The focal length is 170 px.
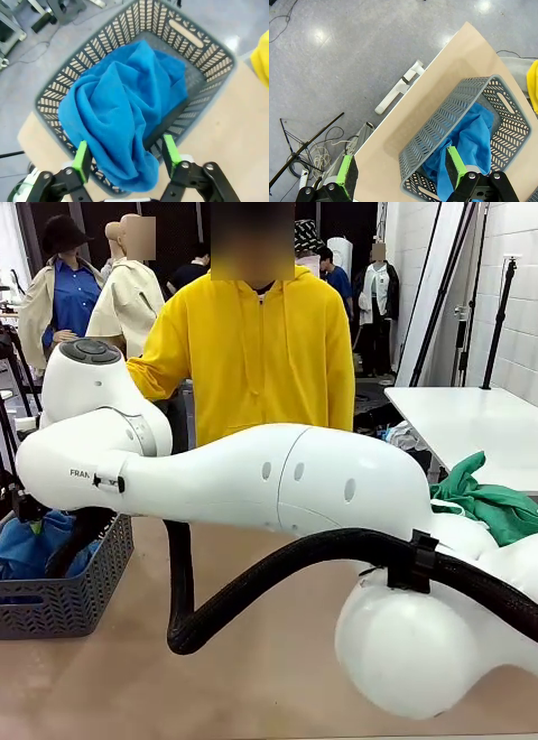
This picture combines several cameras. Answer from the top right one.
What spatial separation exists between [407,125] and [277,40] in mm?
1364

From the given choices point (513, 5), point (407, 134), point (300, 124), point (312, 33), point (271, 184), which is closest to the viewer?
point (407, 134)

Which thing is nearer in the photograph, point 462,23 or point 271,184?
point 271,184

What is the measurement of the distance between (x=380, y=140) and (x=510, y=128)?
0.369 meters

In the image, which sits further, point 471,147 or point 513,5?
point 513,5

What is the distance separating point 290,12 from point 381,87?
3.445 ft

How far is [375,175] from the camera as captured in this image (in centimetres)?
41.7

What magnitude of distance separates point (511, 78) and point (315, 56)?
1257mm

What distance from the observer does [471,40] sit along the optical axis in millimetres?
400

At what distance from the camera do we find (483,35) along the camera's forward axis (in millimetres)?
1317

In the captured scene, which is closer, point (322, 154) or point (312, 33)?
point (312, 33)

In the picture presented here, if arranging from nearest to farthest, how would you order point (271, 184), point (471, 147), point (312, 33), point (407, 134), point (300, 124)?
point (471, 147) < point (407, 134) < point (271, 184) < point (312, 33) < point (300, 124)

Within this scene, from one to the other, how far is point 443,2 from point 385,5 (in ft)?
1.629

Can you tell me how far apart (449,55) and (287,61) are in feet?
4.193

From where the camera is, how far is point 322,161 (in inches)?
48.99

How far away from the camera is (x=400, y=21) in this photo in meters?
1.190

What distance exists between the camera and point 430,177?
43.1cm

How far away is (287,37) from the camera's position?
1048 mm

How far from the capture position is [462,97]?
334 mm

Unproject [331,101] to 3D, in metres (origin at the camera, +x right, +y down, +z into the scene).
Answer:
(-0.560, -0.004, 1.202)

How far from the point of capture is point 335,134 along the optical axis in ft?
4.098

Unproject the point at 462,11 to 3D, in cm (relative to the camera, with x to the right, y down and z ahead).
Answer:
(52.4, -79.9, 125.2)

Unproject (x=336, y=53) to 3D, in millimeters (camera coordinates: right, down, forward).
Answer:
(-506, -365, 1153)
